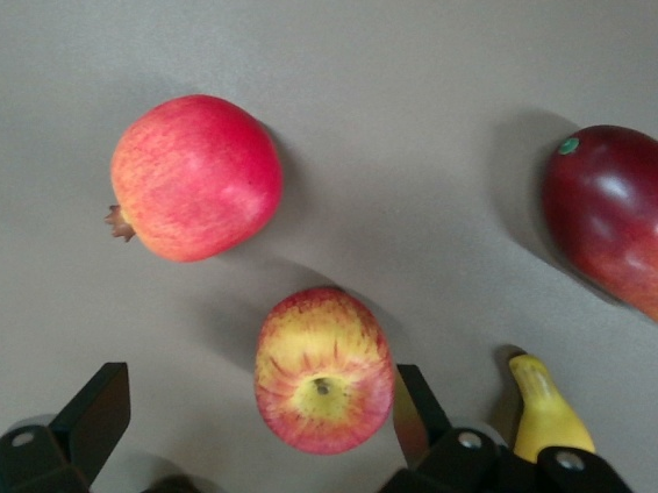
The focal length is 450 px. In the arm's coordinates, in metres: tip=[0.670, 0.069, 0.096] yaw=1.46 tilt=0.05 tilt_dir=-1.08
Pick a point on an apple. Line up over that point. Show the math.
Apple: at (322, 370)
Going straight down, the gripper lands at: (271, 344)
Offset right in the image ≈ 0.023 m
Offset up in the image ≈ -0.009 m
Image right, in the arm's axes = (cos(yaw), sin(yaw)) = (cos(1.46), sin(1.46)) = (0.111, 0.994)
Image up, in the arm's axes = (-sin(yaw), cos(yaw)) = (-0.994, 0.111)
Move = offset right · image right + offset up · image up = 0.023 · (0.111, 0.994) + (-0.009) · (-0.994, 0.111) = (0.011, 0.022) m
Goal = tip + move = (0.670, 0.069) + (0.011, 0.022) = (0.681, 0.091) m
Distance to move = √(0.011² + 0.022²) = 0.025 m
Lined up already (within 0.02 m)? 0.025 ≥ 0.02, so no
